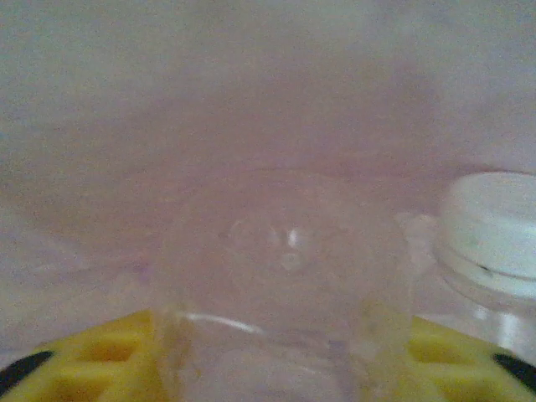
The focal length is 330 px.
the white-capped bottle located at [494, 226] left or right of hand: right
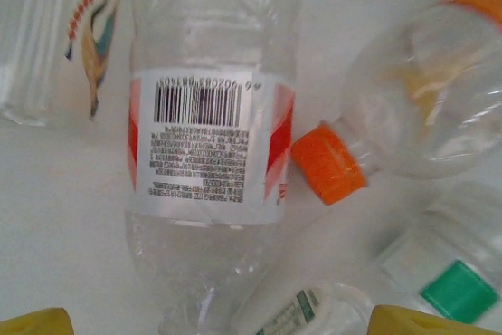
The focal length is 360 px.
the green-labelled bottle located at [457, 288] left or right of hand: right
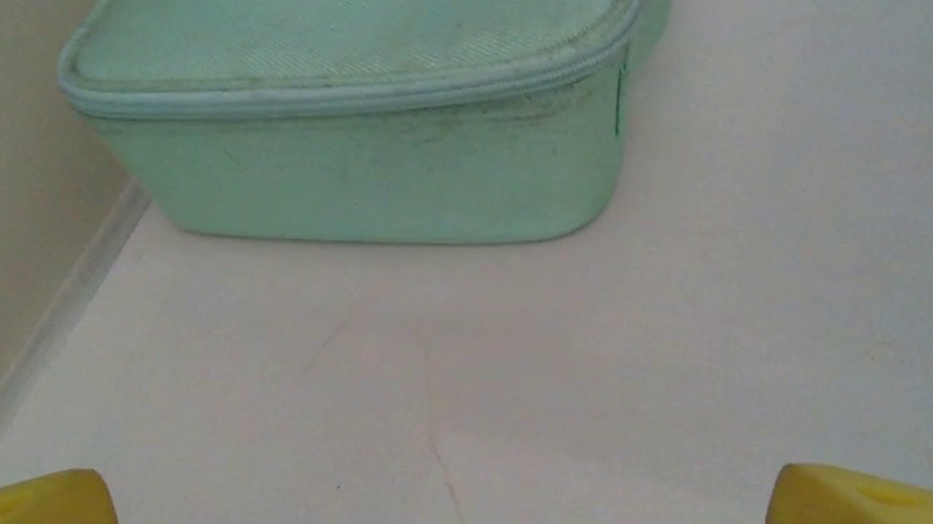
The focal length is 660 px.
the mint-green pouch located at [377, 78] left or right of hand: left
